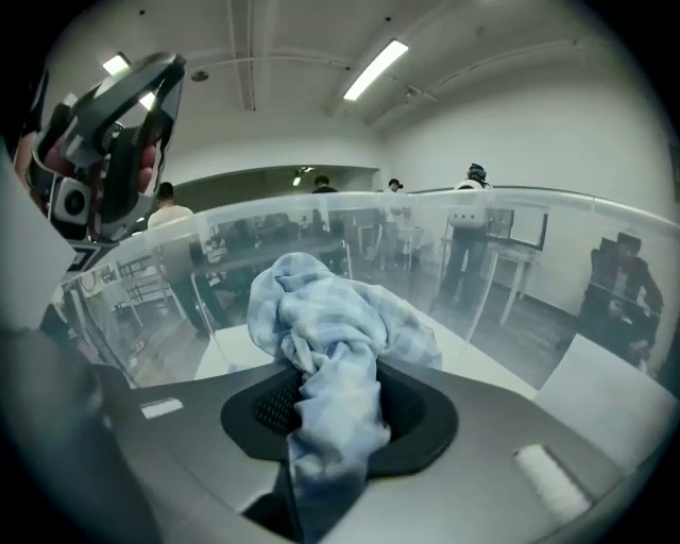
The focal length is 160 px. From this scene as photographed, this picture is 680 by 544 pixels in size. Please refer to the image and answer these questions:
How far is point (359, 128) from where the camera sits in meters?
2.805

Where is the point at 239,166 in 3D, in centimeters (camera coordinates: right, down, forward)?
(-184.7, -204.2, 231.3)

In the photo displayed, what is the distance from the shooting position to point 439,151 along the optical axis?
6.750ft

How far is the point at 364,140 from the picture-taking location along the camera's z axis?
2955 mm

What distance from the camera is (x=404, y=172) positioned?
2906 millimetres

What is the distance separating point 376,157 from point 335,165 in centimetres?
107.6

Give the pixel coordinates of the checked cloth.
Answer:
(324, 320)

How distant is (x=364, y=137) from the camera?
9.597 feet

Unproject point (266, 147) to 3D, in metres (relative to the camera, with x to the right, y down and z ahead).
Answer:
(-1.389, -2.445, 2.364)

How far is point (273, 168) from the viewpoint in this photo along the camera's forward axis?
263.5cm

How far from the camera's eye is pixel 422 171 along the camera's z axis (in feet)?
8.298

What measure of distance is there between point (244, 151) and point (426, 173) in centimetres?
338.7

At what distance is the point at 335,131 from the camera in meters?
2.677

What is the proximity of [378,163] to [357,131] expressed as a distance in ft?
2.871
